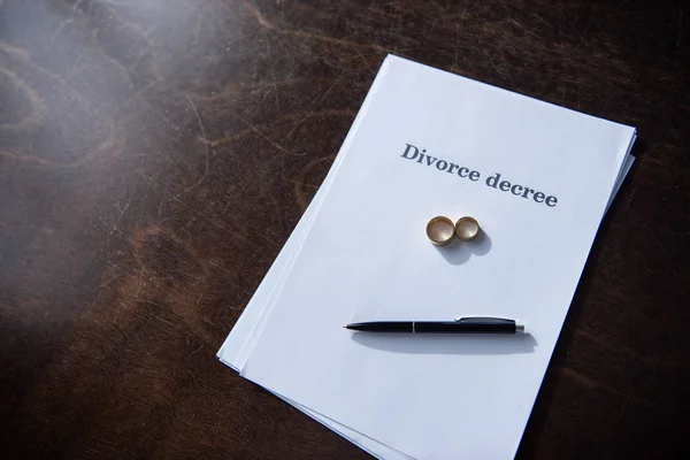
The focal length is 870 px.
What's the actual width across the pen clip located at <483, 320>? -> ~5 mm
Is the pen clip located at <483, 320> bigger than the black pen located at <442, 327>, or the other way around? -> the black pen
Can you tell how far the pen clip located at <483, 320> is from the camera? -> ~665 mm
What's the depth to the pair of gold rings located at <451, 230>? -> ~690 mm
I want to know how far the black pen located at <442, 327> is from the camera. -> ~665 mm
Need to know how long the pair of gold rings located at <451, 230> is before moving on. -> ~41 mm
